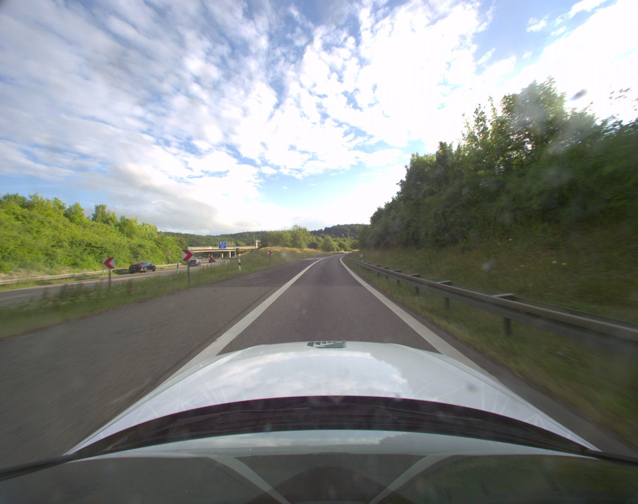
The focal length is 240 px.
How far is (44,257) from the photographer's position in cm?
2852

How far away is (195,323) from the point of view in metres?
5.25

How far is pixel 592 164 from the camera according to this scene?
8.69 meters

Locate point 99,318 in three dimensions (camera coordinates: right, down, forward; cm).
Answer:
(-538, 161, 574)

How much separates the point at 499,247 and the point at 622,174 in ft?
14.5

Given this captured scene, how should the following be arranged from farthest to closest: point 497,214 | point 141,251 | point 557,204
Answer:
point 141,251, point 497,214, point 557,204

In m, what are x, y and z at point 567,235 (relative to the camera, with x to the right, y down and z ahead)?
(9.29, -0.58, 9.09)

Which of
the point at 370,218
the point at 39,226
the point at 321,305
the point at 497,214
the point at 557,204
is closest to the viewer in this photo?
the point at 321,305

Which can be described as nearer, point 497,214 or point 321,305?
point 321,305

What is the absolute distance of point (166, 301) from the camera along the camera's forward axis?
25.1 feet

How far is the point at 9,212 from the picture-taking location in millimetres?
33692

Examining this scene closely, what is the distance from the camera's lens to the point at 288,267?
896 inches

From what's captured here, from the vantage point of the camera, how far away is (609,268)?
6.21 meters

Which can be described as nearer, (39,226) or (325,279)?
(325,279)

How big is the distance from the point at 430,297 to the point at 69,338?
8.25 metres

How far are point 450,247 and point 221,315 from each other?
556 inches

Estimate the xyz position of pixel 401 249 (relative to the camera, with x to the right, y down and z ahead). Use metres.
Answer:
(8.17, -0.07, 24.89)

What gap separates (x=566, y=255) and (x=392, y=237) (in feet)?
79.2

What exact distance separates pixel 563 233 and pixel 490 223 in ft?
14.5

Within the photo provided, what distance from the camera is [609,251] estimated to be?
6.92 metres

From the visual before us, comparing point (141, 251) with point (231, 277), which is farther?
point (141, 251)

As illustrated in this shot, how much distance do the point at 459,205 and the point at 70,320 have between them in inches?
754

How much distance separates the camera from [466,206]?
15.7 m
